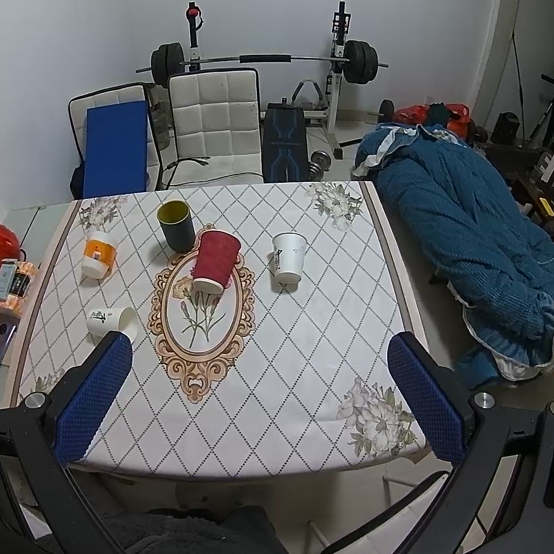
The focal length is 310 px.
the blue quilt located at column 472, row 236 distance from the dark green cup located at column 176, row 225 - 118.6 centimeters
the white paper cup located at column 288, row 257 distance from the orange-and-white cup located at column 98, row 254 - 40.1 centimeters
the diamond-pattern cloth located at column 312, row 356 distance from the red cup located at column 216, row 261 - 25.1 centimeters
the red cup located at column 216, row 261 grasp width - 7.3 centimeters
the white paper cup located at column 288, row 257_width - 6.0 centimeters
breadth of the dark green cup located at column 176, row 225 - 6.5 centimeters
